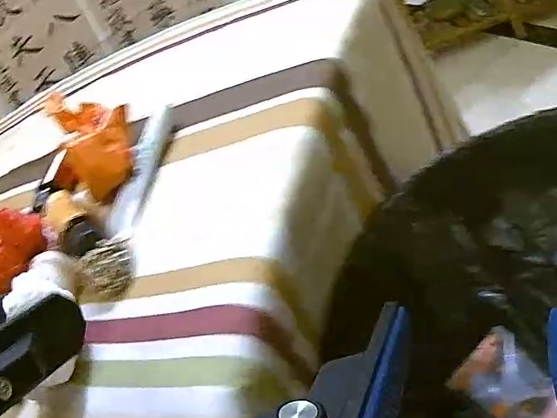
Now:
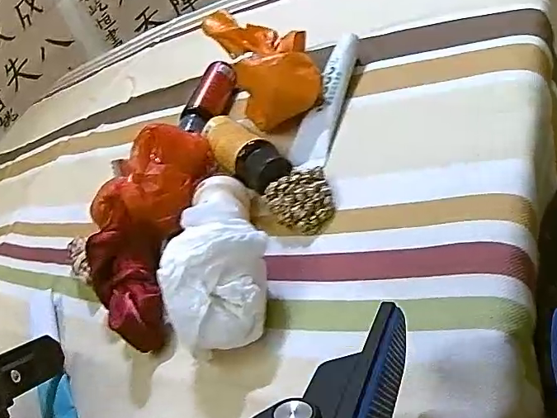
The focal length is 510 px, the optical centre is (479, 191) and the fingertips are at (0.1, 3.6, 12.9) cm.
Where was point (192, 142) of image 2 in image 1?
[27, 222]
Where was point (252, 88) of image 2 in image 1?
[76, 165]
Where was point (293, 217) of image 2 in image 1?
[99, 286]
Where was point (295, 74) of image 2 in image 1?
[105, 151]
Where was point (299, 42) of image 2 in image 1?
[120, 116]
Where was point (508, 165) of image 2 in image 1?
[264, 226]
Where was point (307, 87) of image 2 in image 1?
[116, 162]
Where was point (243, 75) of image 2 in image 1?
[70, 154]
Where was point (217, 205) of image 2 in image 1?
[41, 279]
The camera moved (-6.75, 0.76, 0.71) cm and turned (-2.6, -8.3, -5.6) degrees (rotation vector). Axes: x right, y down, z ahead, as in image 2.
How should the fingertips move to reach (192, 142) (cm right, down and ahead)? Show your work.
Same point in image 1: (27, 222)
Lens distortion: too large to triangulate
Depth by eye ≈ 21.1 cm
Right of the camera ≈ -13.5 cm
Down from the camera ≈ -2.3 cm
From the fingertips = (right, down, depth) - fingertips = (-13.5, -2.3, 21.1) - (0.1, 3.6, 12.9) = (-13.6, -5.9, 8.2) cm
If I closed now, would that point be between the fingertips? no
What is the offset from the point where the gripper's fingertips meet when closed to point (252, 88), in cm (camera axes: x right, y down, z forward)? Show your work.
Same point in image 1: (76, 165)
Lens distortion: too large to triangulate
Depth by eye ≈ 22.2 cm
Right of the camera ≈ -10.8 cm
Down from the camera ≈ -4.9 cm
From the fingertips = (right, down, depth) - fingertips = (-10.8, -4.9, 22.2) - (0.1, 3.6, 12.9) = (-10.9, -8.5, 9.3) cm
If I closed now, would that point be between the fingertips? no
